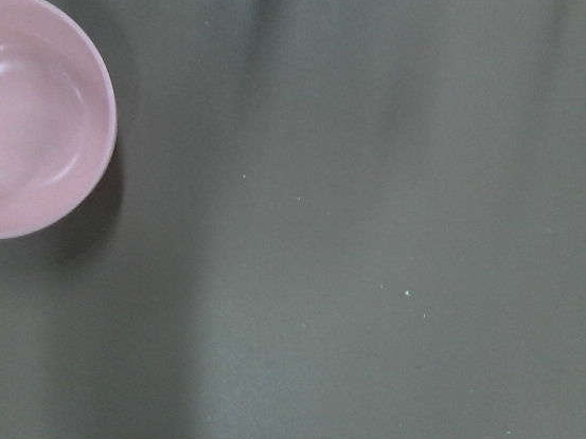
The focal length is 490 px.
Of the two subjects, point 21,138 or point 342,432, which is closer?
point 21,138

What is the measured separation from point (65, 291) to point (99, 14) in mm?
183

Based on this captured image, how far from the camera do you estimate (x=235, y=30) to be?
0.318m

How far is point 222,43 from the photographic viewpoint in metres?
0.318

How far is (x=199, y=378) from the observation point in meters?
0.333

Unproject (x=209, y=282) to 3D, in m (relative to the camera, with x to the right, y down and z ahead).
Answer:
(-0.056, 0.043, 0.329)

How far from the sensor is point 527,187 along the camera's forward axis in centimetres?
34.2

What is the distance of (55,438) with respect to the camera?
0.327m

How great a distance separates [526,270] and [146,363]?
268 millimetres

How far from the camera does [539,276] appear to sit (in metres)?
0.347

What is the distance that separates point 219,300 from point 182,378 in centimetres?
5.8

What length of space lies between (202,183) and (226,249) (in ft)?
0.153

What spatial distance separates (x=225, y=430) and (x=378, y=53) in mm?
276

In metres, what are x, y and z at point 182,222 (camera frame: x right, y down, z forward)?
(-0.073, 0.002, 0.325)

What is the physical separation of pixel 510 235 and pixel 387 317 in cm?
10.3

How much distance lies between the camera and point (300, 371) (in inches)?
13.31

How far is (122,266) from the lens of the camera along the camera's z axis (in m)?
0.323

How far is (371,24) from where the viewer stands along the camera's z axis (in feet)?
1.068

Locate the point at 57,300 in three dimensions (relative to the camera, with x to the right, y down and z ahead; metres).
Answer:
(-0.155, 0.054, 0.321)
